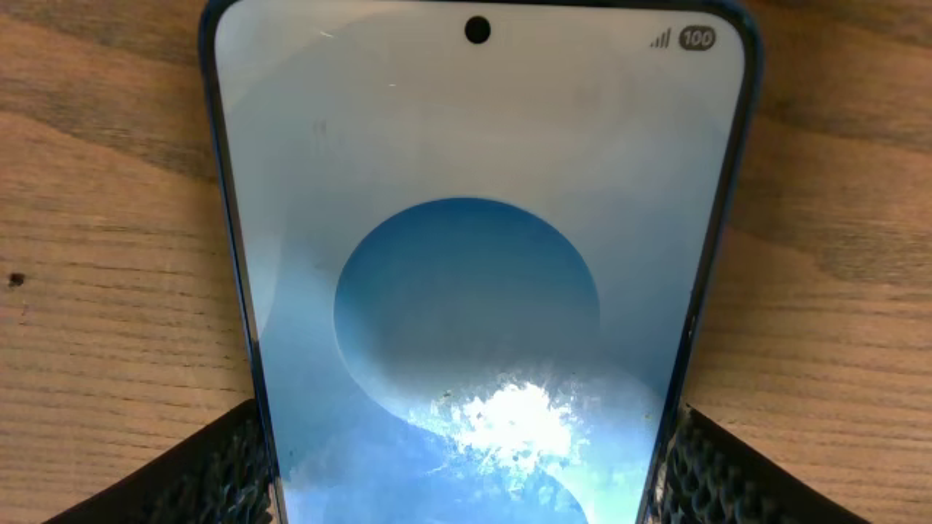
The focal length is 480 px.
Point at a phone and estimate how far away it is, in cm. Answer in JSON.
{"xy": [481, 147], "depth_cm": 6.5}
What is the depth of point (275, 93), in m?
0.062
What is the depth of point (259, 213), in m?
0.069
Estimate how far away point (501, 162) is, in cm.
6.5
